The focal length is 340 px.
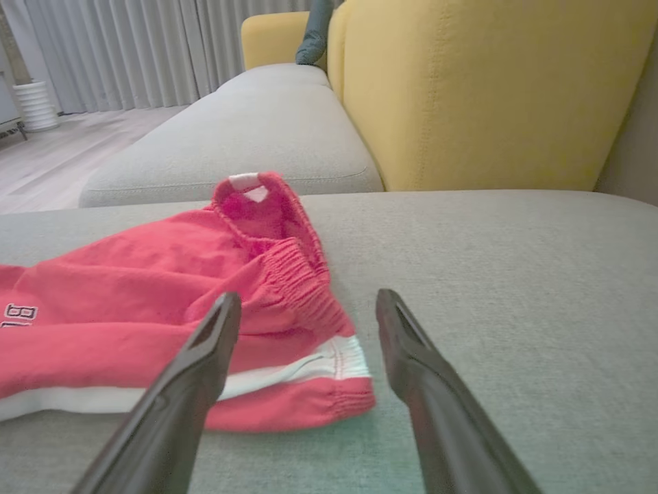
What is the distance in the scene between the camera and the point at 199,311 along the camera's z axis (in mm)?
166

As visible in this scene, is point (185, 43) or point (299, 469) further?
point (185, 43)

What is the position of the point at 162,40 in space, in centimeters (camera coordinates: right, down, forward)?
(-157.0, -194.7, 318.1)

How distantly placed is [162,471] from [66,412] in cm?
15.1

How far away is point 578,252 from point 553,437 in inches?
7.20

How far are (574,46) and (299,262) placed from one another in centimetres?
49.2

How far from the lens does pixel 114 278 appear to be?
0.174 m

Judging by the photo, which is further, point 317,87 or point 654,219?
point 317,87

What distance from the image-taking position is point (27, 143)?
2.388 m

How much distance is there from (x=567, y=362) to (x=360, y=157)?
1.717 feet

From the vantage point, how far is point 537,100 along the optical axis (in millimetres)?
472

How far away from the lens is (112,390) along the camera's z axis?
147mm

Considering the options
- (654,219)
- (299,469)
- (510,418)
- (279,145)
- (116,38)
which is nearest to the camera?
(299,469)

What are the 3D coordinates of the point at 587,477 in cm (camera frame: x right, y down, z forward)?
(11.0, 9.7, 13.9)

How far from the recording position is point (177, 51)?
10.630 feet

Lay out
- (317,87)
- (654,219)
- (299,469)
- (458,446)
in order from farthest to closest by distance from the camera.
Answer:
(317,87) > (654,219) > (299,469) > (458,446)

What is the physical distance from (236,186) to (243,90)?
1239 mm

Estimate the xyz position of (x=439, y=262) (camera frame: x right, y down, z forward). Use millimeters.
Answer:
(84, 12, 265)

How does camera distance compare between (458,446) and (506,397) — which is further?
(506,397)

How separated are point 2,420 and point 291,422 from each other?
151 millimetres

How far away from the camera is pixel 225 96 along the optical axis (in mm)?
1244

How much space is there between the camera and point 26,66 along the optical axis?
266.2 centimetres

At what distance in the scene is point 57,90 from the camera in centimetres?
326.3
